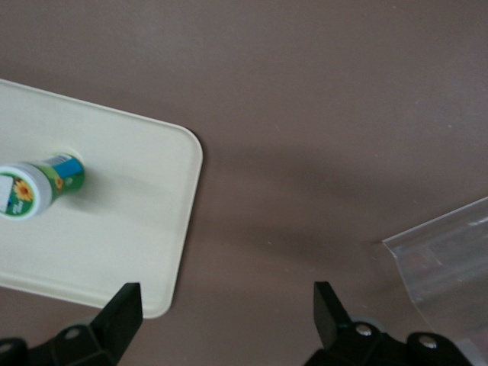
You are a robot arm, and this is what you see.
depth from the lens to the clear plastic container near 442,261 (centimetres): 38.4
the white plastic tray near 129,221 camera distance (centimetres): 37.3
